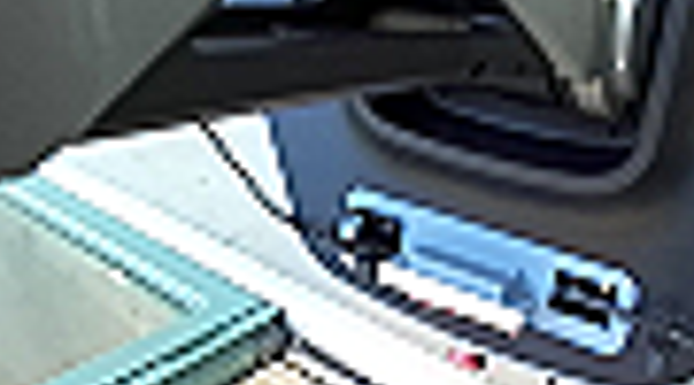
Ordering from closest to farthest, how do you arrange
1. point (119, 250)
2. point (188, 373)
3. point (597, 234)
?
1. point (597, 234)
2. point (188, 373)
3. point (119, 250)

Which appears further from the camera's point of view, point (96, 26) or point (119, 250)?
point (119, 250)

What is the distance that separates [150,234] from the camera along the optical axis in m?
1.39

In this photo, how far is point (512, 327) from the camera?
0.46m

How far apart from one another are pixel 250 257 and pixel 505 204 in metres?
0.81

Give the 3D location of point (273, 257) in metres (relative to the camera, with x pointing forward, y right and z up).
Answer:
(1.179, -0.115, -0.107)

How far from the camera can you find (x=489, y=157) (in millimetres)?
444

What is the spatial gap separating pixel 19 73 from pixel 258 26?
0.11 m

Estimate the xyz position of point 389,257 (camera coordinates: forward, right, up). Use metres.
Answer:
(0.516, 0.032, -0.048)

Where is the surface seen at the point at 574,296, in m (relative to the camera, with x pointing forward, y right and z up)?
(0.432, 0.145, -0.067)

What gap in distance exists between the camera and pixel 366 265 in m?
0.55

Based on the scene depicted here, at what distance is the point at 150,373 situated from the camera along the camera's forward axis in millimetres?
1043

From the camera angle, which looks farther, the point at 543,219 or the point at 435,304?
the point at 435,304

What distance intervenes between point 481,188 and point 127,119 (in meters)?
0.33

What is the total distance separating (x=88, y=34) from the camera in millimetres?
148

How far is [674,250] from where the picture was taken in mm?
387

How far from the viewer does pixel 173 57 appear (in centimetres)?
17.6

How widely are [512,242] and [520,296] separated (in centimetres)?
3.6

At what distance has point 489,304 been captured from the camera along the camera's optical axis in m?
0.45

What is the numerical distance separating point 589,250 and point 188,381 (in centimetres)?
79.4

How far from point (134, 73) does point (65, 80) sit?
0.049 feet

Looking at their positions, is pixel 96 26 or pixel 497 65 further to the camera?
pixel 497 65

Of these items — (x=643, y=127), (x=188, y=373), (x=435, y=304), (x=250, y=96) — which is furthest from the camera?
(x=188, y=373)
